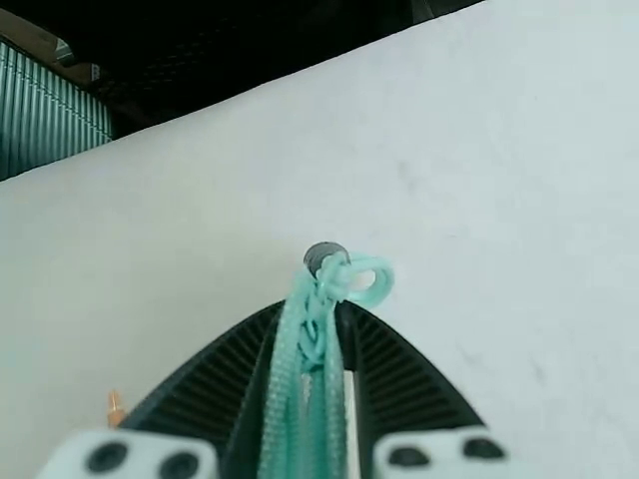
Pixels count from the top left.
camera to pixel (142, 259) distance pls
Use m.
0.364 meters

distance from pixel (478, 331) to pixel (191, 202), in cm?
24.0 centimeters

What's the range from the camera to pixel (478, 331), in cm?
28.7 centimeters

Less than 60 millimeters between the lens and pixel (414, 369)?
no

